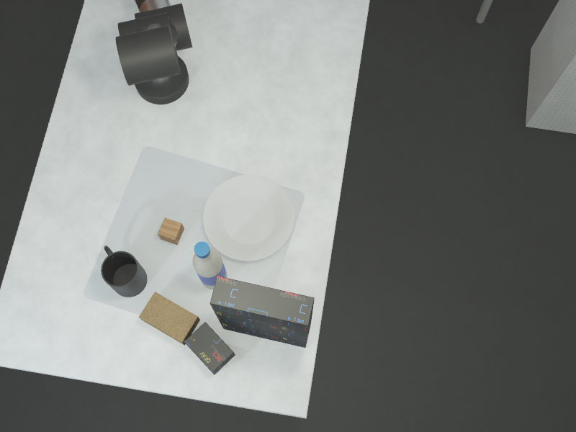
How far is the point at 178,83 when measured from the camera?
175.8 cm

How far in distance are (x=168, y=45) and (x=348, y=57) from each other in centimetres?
53.1

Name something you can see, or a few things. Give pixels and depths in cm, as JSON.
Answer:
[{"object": "cube", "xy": [171, 231], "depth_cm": 163.5}]

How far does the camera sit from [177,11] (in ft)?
5.35

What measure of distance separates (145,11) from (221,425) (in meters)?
1.19

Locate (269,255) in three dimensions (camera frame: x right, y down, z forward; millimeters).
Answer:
(-42, 90, 1659)

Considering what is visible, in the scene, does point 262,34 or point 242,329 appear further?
point 262,34

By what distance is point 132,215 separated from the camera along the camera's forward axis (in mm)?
1691

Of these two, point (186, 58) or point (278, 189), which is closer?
point (278, 189)

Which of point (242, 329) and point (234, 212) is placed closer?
point (242, 329)

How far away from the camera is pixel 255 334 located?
157.4 cm

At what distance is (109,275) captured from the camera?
160.3cm

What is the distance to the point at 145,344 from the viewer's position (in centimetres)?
159.9

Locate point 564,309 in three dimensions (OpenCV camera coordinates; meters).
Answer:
(0.845, 0.285, 2.243)

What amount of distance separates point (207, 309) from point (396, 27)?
1389 mm

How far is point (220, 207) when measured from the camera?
1.69m

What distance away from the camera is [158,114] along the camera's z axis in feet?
5.81

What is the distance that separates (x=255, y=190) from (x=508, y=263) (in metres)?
0.99
